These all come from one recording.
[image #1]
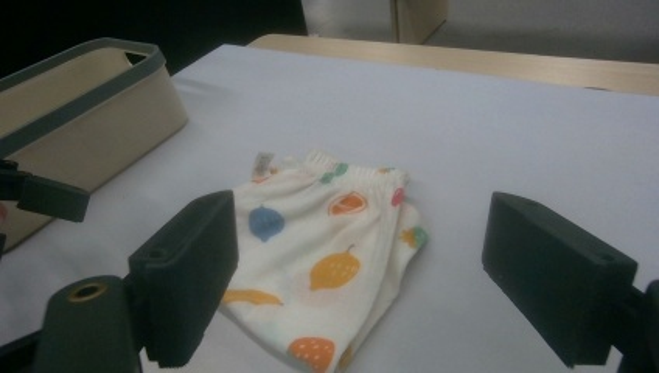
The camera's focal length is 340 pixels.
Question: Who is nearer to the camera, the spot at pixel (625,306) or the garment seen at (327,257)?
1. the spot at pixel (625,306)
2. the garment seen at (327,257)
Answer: 1

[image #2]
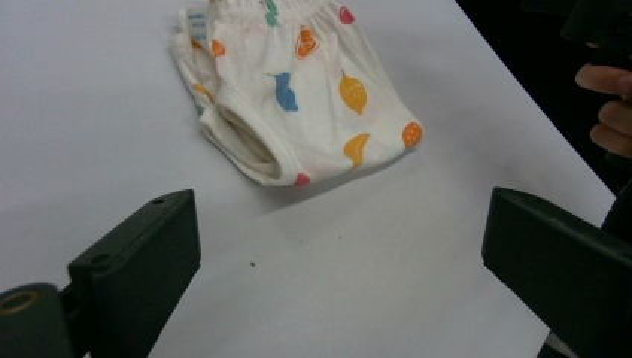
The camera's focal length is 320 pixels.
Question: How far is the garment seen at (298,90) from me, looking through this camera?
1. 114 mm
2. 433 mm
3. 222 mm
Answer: 3

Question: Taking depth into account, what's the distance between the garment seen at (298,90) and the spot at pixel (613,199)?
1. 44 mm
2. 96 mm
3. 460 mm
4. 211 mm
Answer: 3

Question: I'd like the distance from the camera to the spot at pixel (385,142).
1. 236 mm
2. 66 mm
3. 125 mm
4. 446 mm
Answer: 1

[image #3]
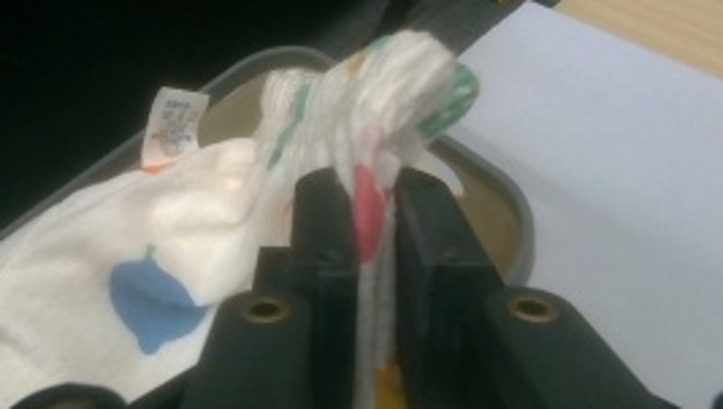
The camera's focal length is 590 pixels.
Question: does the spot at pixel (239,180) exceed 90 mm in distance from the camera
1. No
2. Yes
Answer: 2

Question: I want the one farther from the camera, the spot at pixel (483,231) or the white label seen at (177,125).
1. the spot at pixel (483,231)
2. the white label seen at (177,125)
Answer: 1

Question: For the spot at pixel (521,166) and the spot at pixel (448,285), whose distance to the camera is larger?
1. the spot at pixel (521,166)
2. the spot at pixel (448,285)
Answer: 1

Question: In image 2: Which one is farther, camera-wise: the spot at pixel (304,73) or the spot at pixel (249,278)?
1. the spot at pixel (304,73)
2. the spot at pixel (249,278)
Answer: 1

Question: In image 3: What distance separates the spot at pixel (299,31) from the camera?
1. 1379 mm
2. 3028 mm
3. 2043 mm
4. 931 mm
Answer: 1

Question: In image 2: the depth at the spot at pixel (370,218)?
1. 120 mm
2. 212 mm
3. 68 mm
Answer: 2

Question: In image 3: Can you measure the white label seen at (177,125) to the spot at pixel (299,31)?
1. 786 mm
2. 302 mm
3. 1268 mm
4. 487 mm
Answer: 3

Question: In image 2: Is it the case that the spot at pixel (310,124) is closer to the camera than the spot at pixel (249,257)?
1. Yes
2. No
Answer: 2

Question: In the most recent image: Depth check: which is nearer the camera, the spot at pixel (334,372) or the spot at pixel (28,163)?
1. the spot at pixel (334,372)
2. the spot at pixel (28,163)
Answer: 1

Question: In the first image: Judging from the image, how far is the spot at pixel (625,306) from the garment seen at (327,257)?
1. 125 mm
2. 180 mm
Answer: 2

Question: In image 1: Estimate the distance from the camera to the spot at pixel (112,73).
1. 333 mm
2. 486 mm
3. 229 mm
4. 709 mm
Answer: 2

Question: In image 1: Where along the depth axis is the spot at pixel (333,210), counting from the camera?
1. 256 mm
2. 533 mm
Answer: 1

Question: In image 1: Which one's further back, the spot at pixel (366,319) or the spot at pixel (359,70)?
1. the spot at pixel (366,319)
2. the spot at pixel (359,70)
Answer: 2

